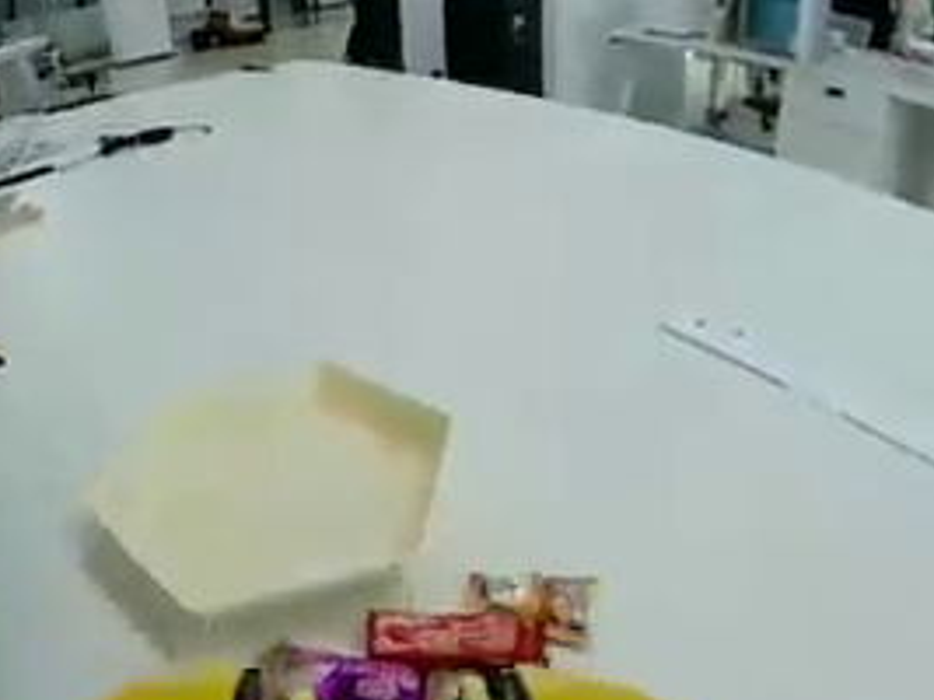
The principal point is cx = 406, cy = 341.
(1) Along the camera axes (x right, y down, z forward), how far is the snack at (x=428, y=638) from the camera in each direction? Give signed values in meters.
Solution: [0.019, 0.134, 0.324]
